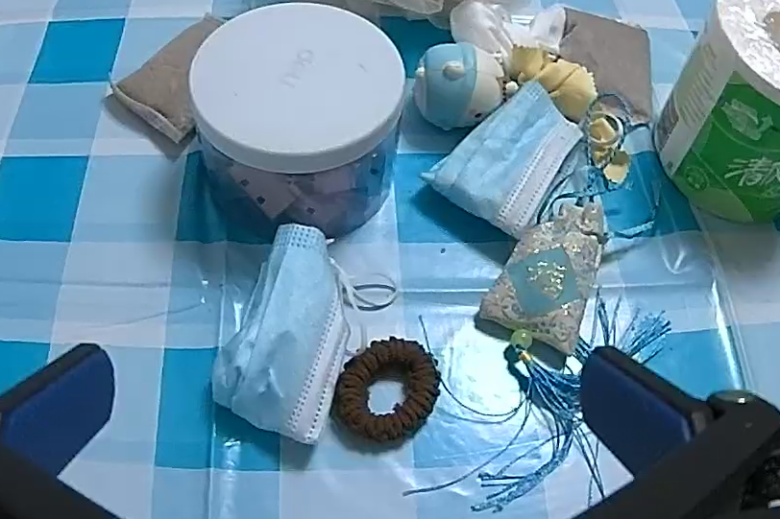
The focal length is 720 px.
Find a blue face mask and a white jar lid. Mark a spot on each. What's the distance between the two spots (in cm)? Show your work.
Blue face mask: at (273, 375), depth ≈ 27.7 cm
White jar lid: at (300, 85), depth ≈ 31.5 cm
Gap in the image plane ≈ 12.0 cm
Depth gap = 31.5 - 27.7 = 3.8 cm
Straight-line distance = √(gap in the image plane² + depth gap²) = √(12.0² + 3.8²) = 12.6 cm
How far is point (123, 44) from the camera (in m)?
0.43
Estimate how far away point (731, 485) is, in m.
0.07
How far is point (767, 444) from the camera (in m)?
0.08
